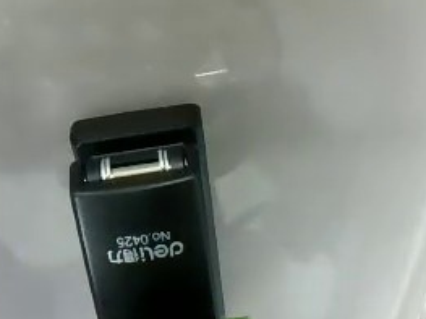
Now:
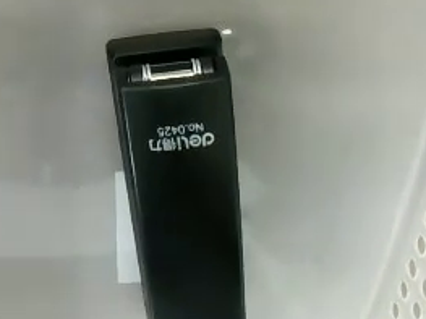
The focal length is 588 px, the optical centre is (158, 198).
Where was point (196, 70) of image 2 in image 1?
[163, 164]
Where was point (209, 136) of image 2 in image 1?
[178, 245]
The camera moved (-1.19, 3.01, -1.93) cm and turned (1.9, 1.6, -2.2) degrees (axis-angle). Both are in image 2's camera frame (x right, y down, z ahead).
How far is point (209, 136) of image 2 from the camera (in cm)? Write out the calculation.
In image 1: (178, 245)
Lens distortion: small
With the camera's turn undone = (178, 245) rotated by (-1.9, -1.6, 2.2) degrees = (159, 265)
Parallax in y = 265 − 136 = 129 px
Pixels from centre = 265 − 198 = 67 px
Depth = (focal length × move down − pixels from centre × move ahead) ÷ parallax = (588 × 3.01 − 67 × (-1.93)) ÷ 129 = (1769.88 − (-129.31)) ÷ 129 = 1899.19 ÷ 129 = 14.7 cm
